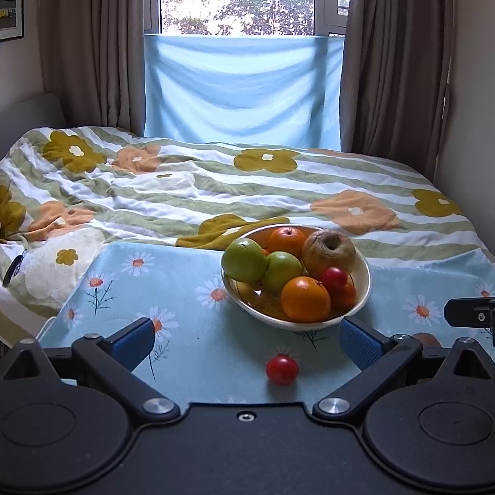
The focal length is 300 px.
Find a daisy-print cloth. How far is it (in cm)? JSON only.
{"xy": [179, 296], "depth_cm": 39.0}
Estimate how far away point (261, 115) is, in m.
1.53
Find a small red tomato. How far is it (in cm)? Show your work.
Position in the image: (282, 368)
Endpoints: (267, 377), (297, 363)
Span in the image = √((297 - 267)² + (377 - 363)²) = 33 px
Actual span ≈ 3.3 cm
Distance from the camera = focal length · actual span / span in the image = 300 · 3.3 / 33 = 30.0 cm
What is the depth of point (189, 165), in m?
1.14
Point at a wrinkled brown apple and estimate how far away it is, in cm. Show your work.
Position in the image: (328, 250)
Endpoints: (301, 257), (355, 249)
Span in the image = √((355 - 301)² + (257 - 249)²) = 55 px
Actual span ≈ 7.2 cm
Distance from the camera = focal length · actual span / span in the image = 300 · 7.2 / 55 = 39.3 cm
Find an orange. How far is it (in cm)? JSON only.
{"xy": [306, 298], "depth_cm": 31.5}
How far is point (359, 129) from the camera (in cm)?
140.3
